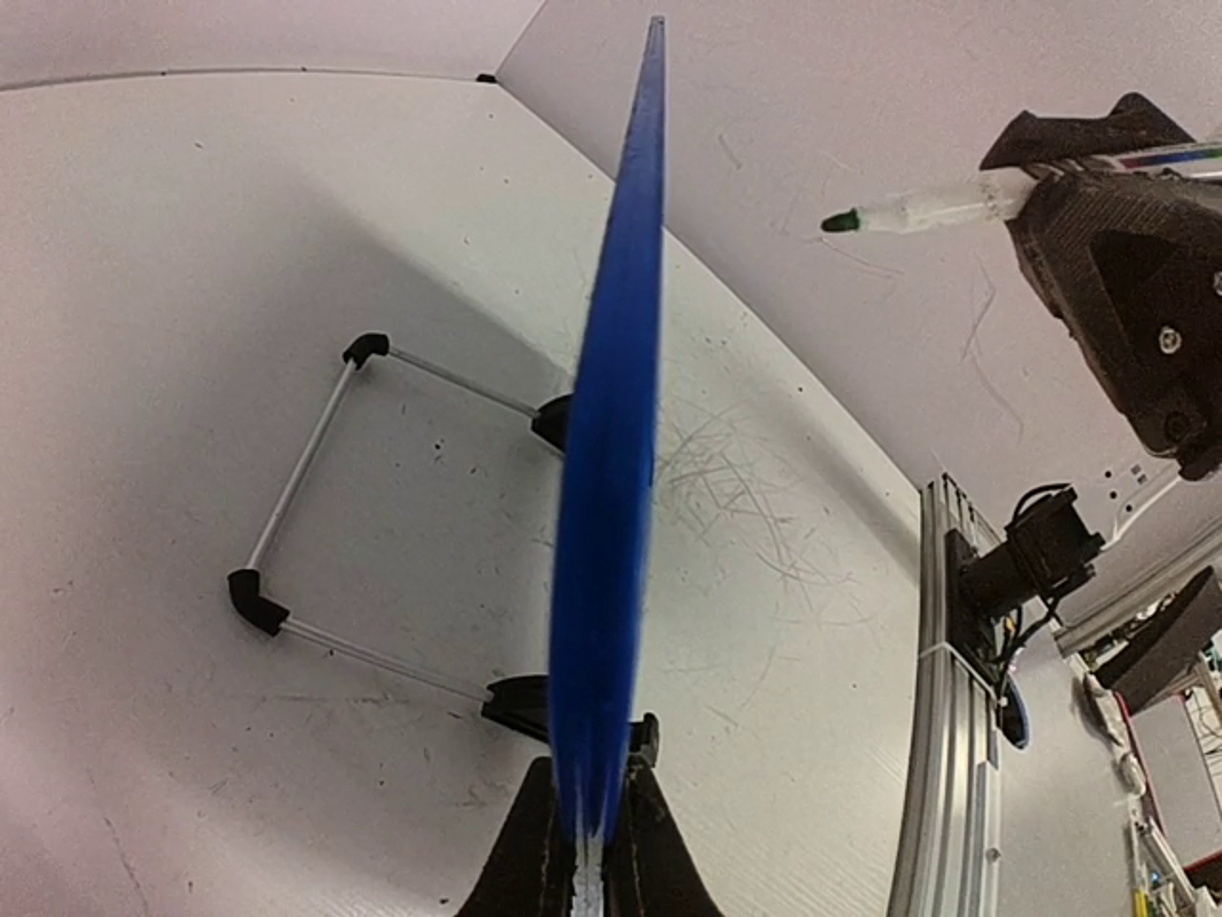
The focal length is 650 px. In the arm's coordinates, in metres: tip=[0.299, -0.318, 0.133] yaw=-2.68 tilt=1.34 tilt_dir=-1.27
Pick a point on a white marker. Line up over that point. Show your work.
White marker: pixel (927, 203)
Where the gripper would land: (364, 869)
Offset right in the picture ≈ 0.012 m
Offset up in the picture ≈ 0.070 m
Picture right, in the arm's axes = (cos(yaw), sin(yaw)) = (cos(-2.68), sin(-2.68)) = (-0.895, -0.445)
Picture up, in the arm's axes = (-sin(yaw), cos(yaw)) = (0.445, -0.895)
Move = offset right · picture right + offset up · picture up = 0.012 · (-0.895, -0.445) + 0.070 · (0.445, -0.895) = (0.020, -0.068) m
Goal = tip + move = (0.299, -0.318) + (0.020, -0.068) = (0.319, -0.386) m
Length of the move = √(0.020² + (-0.068)²) = 0.071 m
Lined up before moving (within 0.02 m)? 0.071 ≥ 0.02, so no
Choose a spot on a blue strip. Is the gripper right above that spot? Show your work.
Blue strip: pixel (613, 459)
Where the gripper would land: (364, 869)
Offset right in the picture ≈ -0.034 m (as if seen from straight overhead; perspective puts the point's pixel right of the landing spot)
Offset up in the picture ≈ 0.006 m
Picture right, in the arm's axes = (cos(yaw), sin(yaw)) = (cos(-2.68), sin(-2.68)) = (-0.895, -0.445)
Picture up, in the arm's axes = (-sin(yaw), cos(yaw)) = (0.445, -0.895)
Move = offset right · picture right + offset up · picture up = -0.034 · (-0.895, -0.445) + 0.006 · (0.445, -0.895) = (0.033, 0.010) m
Goal = tip + move = (0.299, -0.318) + (0.033, 0.010) = (0.332, -0.308) m
Length of the move = √(0.033² + 0.010²) = 0.034 m
Lined up (within 0.02 m)? 0.034 ≥ 0.02, so no
